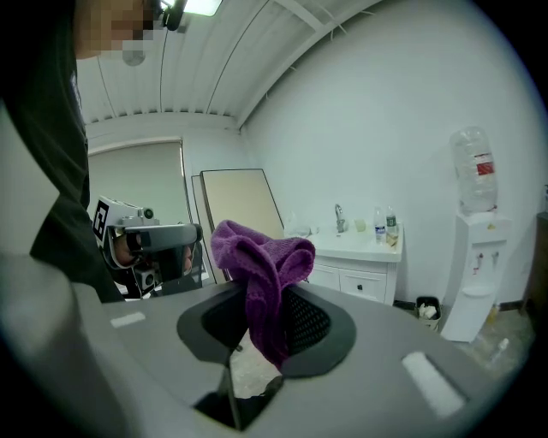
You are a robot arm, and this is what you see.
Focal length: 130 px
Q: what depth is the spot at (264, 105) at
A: Somewhere near 1.69 m.
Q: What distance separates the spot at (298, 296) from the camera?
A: Maybe 0.08 m.
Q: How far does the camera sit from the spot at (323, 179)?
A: The spot at (323, 179) sits about 1.26 m away.
